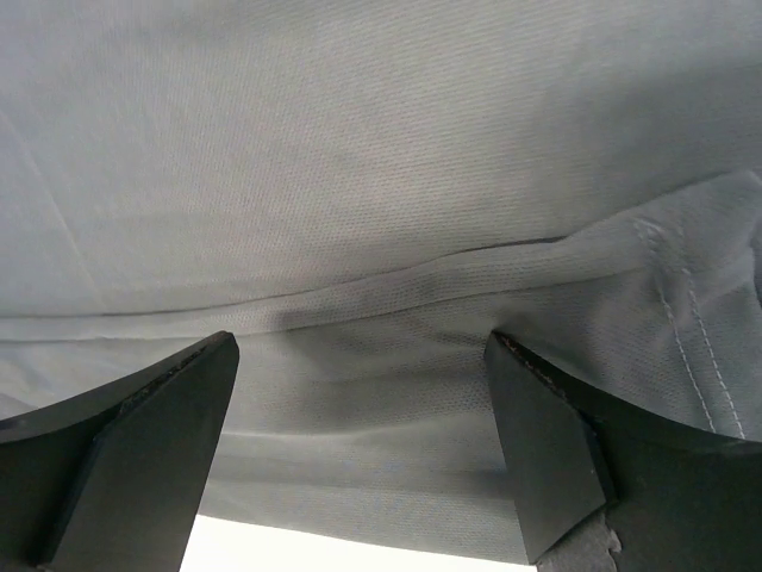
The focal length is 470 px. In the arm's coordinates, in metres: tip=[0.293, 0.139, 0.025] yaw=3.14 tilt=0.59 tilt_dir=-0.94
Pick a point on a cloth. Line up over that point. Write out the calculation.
Cloth: pixel (381, 287)
Going straight down, the gripper lands at: (377, 326)
Gap right in the image ≈ 0.002 m
Gap up in the image ≈ 0.015 m
Image right, in the arm's axes = (cos(yaw), sin(yaw)) = (cos(3.14), sin(3.14)) = (-1.000, 0.002)
Image up, in the arm's axes = (-sin(yaw), cos(yaw)) = (-0.002, -1.000)
Move = gap right × image right + gap up × image up = 0.002 × (-1.000, 0.002) + 0.015 × (-0.002, -1.000) = (-0.002, -0.015) m
Goal = tip + move = (0.293, 0.139) + (-0.002, -0.015) = (0.291, 0.124) m
Distance to move = √((-0.002)² + (-0.015)²) = 0.015 m
Lined up before the move (within 0.02 m)? 0.015 < 0.02, so yes
